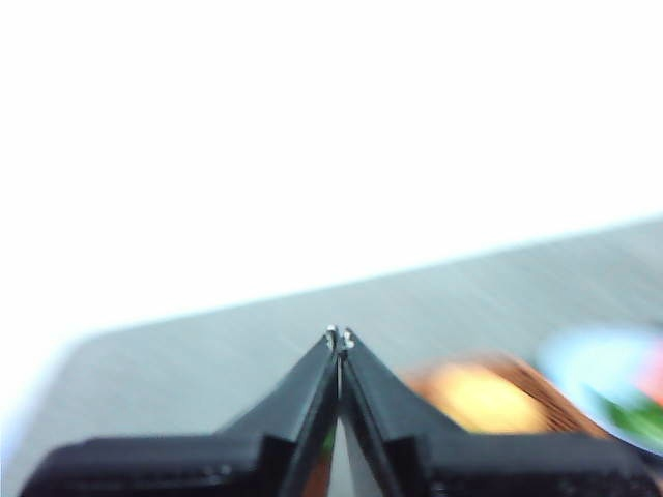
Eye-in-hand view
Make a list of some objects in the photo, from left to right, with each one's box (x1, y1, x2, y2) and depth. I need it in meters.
1. brown wooden tray: [402, 353, 609, 438], 0.404 m
2. yellow food item: [428, 366, 547, 433], 0.436 m
3. light blue plate: [538, 325, 663, 458], 0.535 m
4. green vegetable: [595, 391, 663, 449], 0.443 m

